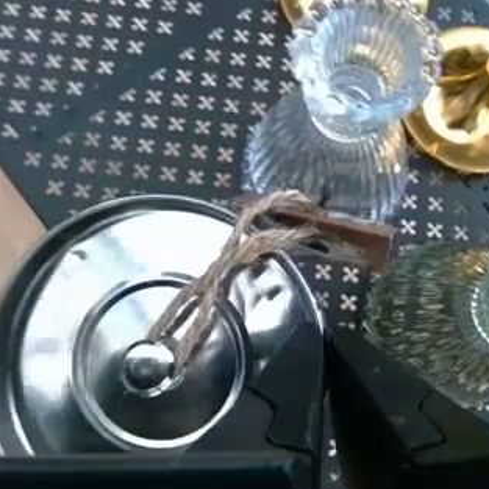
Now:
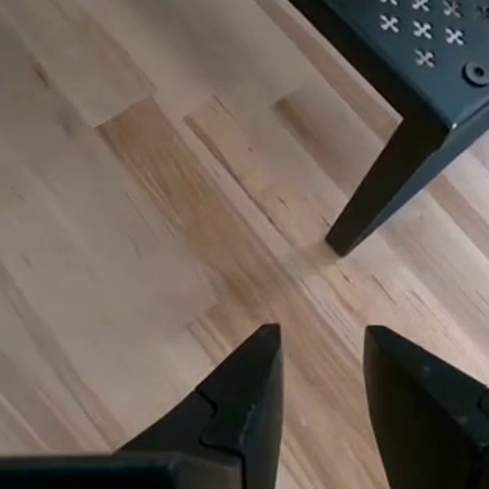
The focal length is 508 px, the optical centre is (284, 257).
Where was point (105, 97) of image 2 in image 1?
hidden
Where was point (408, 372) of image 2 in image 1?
on the gripper
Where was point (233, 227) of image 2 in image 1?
hidden
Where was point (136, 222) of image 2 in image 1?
hidden
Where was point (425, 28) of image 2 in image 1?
out of view
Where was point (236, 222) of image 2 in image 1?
hidden
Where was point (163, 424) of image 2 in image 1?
on the gripper
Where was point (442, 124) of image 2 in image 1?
out of view
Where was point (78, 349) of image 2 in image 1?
out of view
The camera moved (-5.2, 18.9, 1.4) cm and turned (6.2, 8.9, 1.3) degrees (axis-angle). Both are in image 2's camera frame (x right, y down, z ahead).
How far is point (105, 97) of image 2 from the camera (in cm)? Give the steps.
In image 1: hidden, so can't triangulate
Depth ≈ 28.7 cm
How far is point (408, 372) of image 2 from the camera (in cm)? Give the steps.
In image 1: it moves with the camera, so can't triangulate
Depth ≈ 8.0 cm
